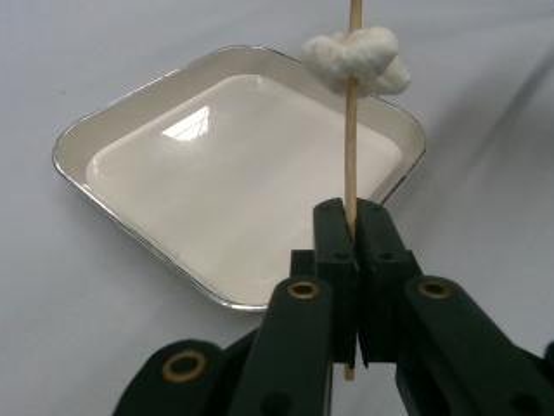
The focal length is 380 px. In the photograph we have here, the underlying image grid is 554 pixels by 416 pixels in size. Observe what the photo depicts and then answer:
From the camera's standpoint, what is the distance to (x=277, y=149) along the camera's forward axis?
0.696ft

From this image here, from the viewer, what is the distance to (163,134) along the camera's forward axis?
0.718 feet

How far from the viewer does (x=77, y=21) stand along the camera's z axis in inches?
12.03

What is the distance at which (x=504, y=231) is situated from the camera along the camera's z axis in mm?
180

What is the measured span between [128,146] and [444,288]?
18.9 centimetres

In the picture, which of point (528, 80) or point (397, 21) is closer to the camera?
point (528, 80)

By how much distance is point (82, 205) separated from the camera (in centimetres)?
18.7

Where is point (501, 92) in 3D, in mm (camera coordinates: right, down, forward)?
(165, -85, 261)

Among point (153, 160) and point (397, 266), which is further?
point (153, 160)

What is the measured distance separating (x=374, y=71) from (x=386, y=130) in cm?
12.8

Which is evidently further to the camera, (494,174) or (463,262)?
(494,174)

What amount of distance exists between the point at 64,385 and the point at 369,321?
0.12 m

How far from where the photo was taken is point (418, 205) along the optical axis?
191 millimetres

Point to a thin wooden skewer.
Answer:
(352, 148)

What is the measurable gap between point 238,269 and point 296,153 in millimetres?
79

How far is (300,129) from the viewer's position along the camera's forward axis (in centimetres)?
22.4

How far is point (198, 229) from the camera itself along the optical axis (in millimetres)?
177

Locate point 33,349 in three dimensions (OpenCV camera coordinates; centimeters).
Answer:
(-8.8, 5.2, 14.4)
